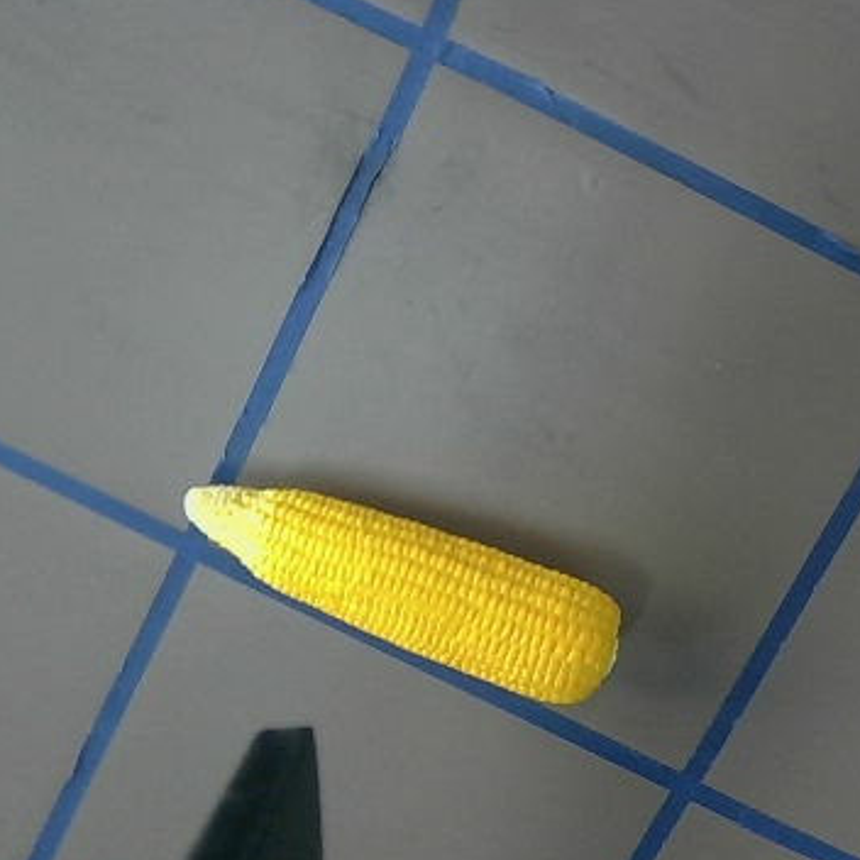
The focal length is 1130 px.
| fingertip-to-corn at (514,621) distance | 0.29 m. |
